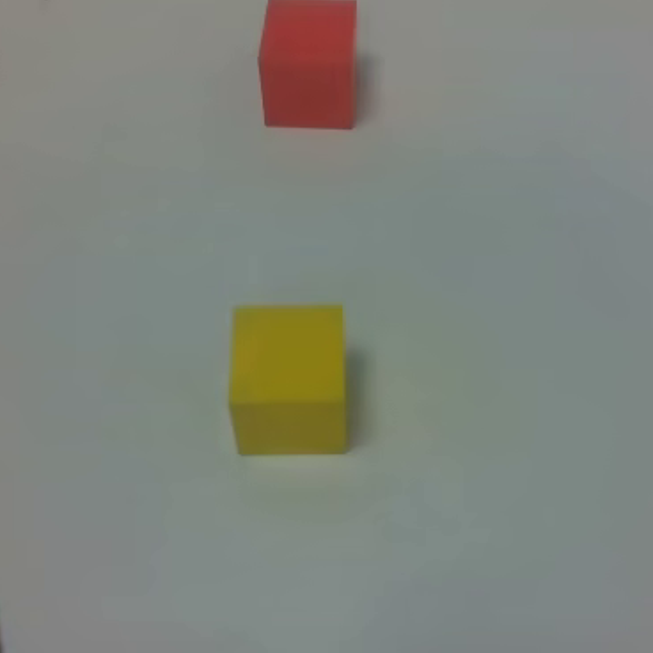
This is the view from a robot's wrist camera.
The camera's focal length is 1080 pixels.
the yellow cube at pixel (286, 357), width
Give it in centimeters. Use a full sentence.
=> In reality, the yellow cube at pixel (286, 357) is 3.7 centimeters wide.
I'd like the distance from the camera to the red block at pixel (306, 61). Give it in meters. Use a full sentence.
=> Looking through the camera, the red block at pixel (306, 61) is about 0.452 meters away.
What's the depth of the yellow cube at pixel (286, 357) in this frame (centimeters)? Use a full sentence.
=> The distance between the lens and the yellow cube at pixel (286, 357) is 35.9 centimeters.
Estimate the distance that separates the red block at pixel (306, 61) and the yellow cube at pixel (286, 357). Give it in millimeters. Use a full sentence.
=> distance from the red block at pixel (306, 61) to the yellow cube at pixel (286, 357) is roughly 154 millimeters
